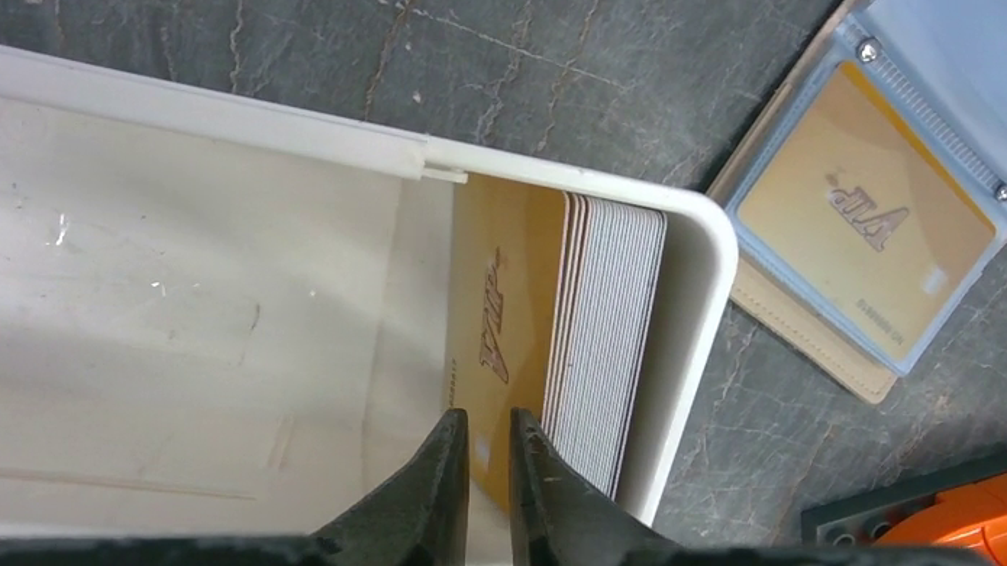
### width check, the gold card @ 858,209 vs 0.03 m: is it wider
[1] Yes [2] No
[1] Yes

